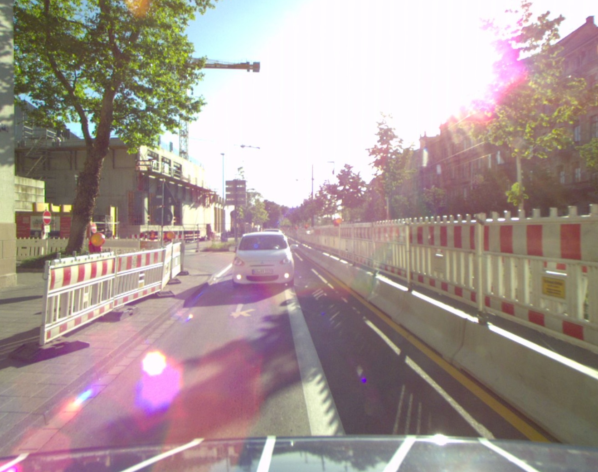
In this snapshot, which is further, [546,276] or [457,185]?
[457,185]

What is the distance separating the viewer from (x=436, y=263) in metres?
5.48

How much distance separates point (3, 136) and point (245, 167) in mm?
33340

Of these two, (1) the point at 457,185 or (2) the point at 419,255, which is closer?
(2) the point at 419,255

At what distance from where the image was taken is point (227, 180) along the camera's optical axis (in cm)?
3499

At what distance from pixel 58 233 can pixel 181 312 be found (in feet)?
58.4

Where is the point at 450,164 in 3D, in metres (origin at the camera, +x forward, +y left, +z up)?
(71.13, -24.99, 12.07)

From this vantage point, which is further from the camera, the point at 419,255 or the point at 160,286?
the point at 160,286

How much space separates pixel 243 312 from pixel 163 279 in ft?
7.33

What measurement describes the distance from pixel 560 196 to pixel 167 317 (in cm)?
3942

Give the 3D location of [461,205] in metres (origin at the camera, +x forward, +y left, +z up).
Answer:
(57.04, -21.44, 4.15)

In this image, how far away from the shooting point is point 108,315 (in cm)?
651

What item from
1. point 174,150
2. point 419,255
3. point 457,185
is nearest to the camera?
point 419,255

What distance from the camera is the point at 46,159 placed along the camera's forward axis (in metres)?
39.2

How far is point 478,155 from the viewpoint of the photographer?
204 ft

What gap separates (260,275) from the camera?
34.0 ft

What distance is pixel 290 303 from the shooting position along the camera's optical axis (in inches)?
366

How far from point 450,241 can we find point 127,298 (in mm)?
5577

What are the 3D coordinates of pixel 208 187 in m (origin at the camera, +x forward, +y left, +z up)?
(60.38, 13.75, 7.18)

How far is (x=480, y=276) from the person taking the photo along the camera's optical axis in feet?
13.9

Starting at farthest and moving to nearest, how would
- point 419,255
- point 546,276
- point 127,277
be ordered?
point 127,277, point 419,255, point 546,276

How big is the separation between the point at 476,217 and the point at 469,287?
63279mm

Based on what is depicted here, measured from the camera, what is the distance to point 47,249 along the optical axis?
1676 cm
